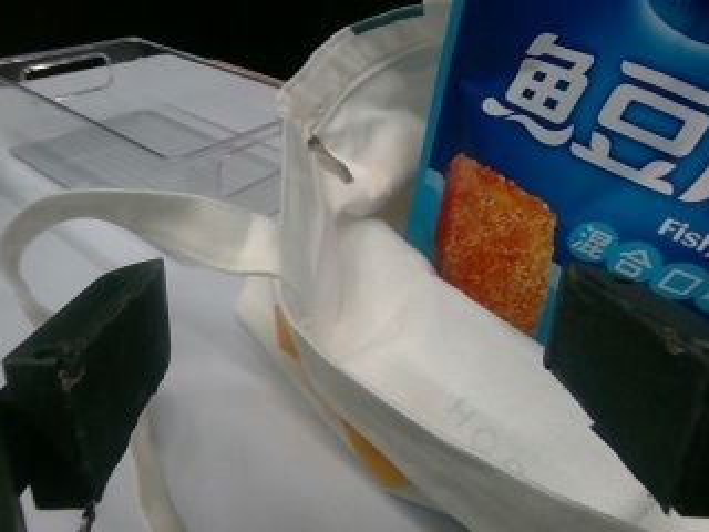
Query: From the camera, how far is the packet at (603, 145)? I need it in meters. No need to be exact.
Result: About 0.19 m.
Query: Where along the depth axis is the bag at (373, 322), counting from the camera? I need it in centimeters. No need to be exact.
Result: That's 21 cm.
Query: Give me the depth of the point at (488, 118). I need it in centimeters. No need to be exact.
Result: The point at (488, 118) sits about 22 cm away.
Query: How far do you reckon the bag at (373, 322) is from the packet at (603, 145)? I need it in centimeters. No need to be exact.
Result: My estimate is 11 cm.
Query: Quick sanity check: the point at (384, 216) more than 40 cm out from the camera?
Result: No
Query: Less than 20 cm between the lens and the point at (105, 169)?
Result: No
